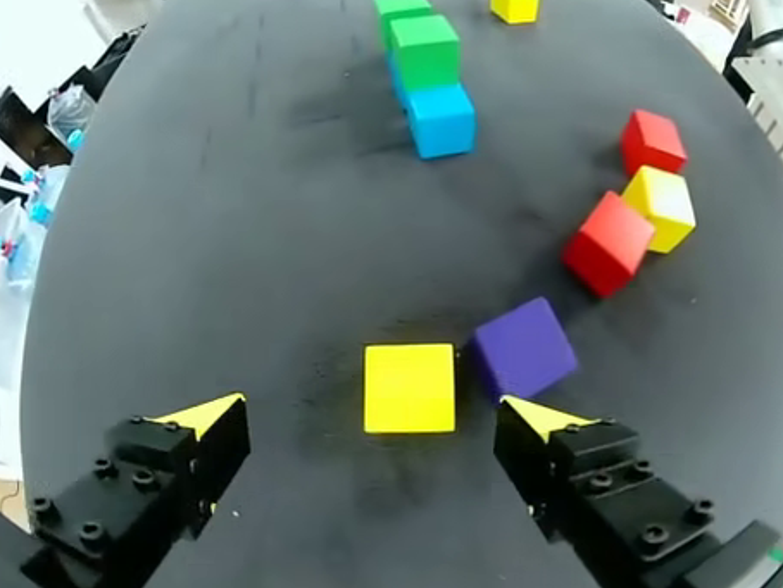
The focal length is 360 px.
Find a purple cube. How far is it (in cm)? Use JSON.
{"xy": [525, 347], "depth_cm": 11.5}
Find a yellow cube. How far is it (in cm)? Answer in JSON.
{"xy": [409, 387], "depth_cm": 11.6}
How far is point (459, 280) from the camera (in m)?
0.161
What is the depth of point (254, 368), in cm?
15.7
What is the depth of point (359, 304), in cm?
16.3
